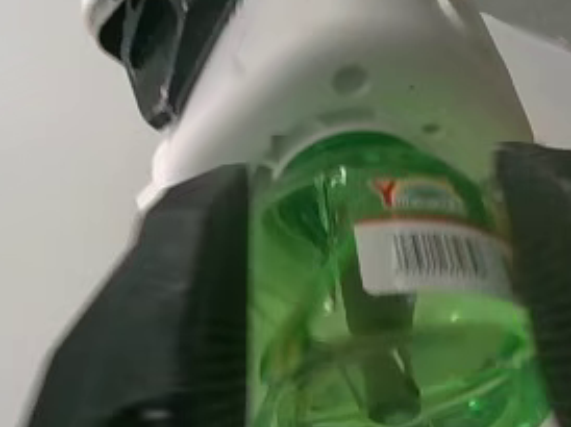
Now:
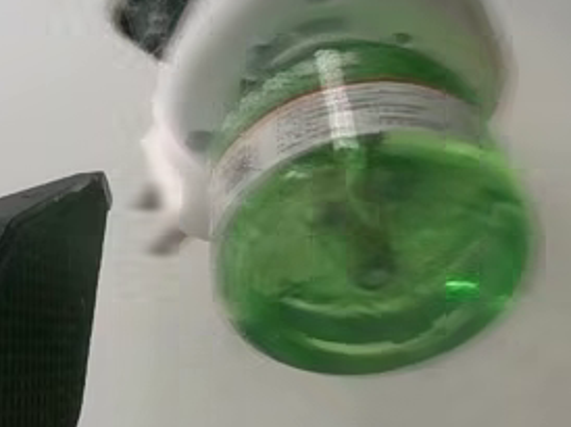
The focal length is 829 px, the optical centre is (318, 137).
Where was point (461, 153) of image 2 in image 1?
moved
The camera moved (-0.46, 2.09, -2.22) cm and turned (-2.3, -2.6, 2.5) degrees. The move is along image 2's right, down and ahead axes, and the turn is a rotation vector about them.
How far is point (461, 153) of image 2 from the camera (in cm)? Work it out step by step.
Same point in image 1: it moved, so can't triangulate
Depth by eye ≈ 11.0 cm
